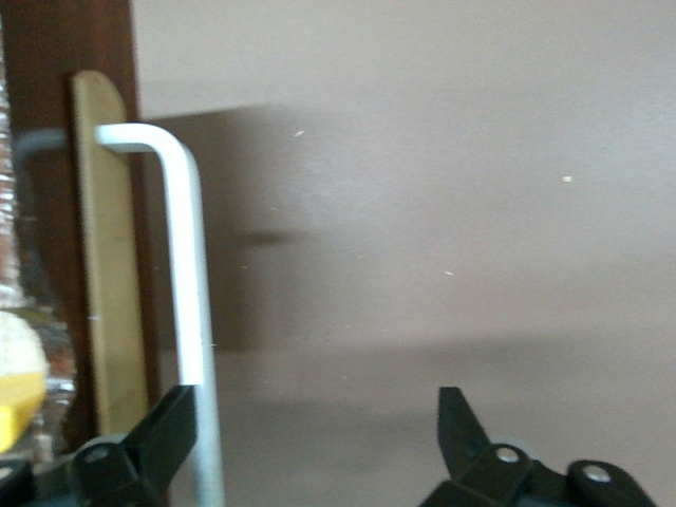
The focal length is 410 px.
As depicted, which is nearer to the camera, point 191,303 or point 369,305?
point 191,303

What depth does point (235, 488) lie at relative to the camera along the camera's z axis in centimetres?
28.8

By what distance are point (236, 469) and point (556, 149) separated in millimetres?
310

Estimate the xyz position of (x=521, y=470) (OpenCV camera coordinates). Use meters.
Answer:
(0.043, 0.050, 0.096)

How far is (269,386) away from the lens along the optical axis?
28.5 centimetres

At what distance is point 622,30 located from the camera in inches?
10.33

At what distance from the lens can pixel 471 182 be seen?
27.4 cm

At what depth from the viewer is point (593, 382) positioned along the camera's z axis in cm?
26.9

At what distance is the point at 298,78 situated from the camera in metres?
0.28

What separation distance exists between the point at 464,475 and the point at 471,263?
20.0cm

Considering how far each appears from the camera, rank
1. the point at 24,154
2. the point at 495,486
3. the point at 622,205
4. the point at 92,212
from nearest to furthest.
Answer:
1. the point at 495,486
2. the point at 24,154
3. the point at 92,212
4. the point at 622,205

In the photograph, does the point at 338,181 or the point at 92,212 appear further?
the point at 338,181

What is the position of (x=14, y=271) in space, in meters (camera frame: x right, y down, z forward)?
(-0.110, 0.005, 0.137)

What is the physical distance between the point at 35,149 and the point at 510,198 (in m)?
0.26

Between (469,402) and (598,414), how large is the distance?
193 millimetres

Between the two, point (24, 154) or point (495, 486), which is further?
point (24, 154)

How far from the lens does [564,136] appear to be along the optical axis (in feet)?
0.88

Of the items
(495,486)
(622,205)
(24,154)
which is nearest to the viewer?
(495,486)

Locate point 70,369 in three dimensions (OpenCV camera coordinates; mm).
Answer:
(-102, 42, 153)

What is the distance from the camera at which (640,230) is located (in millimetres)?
264

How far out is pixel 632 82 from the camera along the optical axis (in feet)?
0.86

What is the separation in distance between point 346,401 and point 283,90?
0.22 m

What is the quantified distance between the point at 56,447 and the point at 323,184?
20.1cm
